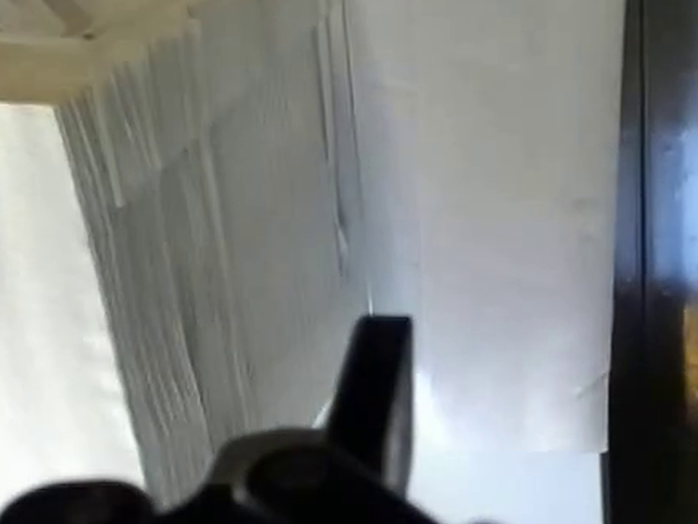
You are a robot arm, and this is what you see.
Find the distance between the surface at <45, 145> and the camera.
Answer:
34.2 cm
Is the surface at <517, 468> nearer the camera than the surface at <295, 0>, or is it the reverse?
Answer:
the surface at <295, 0>
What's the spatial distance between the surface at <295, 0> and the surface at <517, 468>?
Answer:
25.9 cm
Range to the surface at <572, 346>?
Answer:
50.1 cm
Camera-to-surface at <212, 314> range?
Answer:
42.4 cm
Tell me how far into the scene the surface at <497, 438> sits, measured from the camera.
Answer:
53.7 cm
